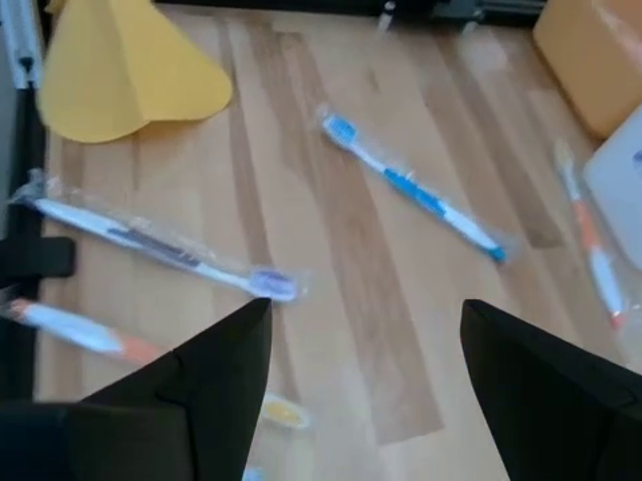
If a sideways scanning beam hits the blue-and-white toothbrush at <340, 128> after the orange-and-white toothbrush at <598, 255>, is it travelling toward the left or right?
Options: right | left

left

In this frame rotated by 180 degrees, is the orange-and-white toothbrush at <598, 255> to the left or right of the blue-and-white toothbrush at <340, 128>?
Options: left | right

left

